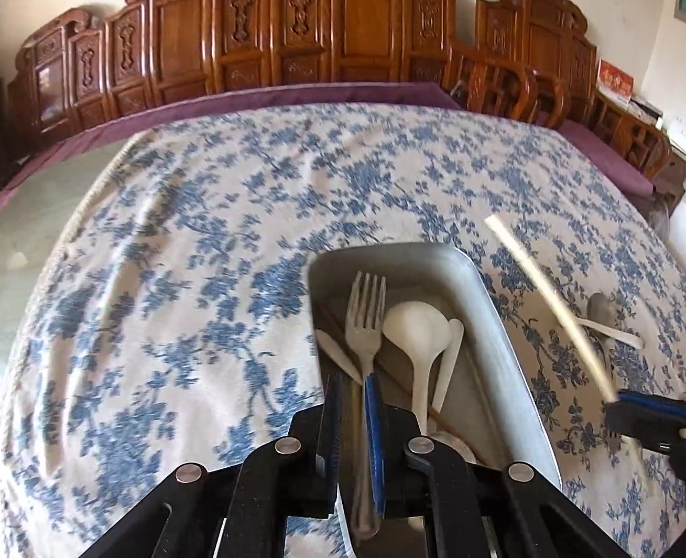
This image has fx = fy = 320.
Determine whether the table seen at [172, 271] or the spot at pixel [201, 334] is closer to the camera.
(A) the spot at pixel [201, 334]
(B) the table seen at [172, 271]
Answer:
(A)
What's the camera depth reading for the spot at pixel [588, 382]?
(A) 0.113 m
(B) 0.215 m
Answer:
(B)
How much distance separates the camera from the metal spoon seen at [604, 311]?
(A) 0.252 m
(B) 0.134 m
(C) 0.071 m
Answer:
(A)
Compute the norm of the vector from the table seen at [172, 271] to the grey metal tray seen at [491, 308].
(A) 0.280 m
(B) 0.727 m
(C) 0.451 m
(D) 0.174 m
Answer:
(A)
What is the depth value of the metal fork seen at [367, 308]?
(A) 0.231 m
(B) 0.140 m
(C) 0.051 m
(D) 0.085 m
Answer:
(A)
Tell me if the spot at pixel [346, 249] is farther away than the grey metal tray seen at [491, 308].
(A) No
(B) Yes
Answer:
(B)
